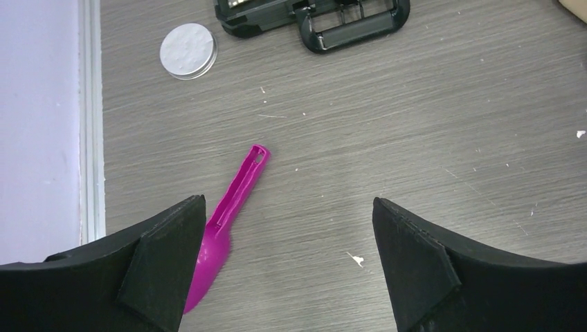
(1) What is the Euclidean distance between the spot at pixel (x=306, y=221) and the spot at pixel (x=421, y=61)?
(A) 157 mm
(B) 101 mm
(C) 65 mm
(D) 245 mm
Solution: D
(2) The spot at pixel (x=75, y=254) or the spot at pixel (x=306, y=221): which one is nearer the camera?
(A) the spot at pixel (x=306, y=221)
(B) the spot at pixel (x=75, y=254)
Solution: B
(3) Which is at less depth: the spot at pixel (x=50, y=166) or the spot at pixel (x=457, y=188)?
(A) the spot at pixel (x=50, y=166)
(B) the spot at pixel (x=457, y=188)
Solution: B
(4) From where this photo was taken, how far away is the spot at pixel (x=421, y=61)?
(A) 602 mm
(B) 372 mm
Solution: B
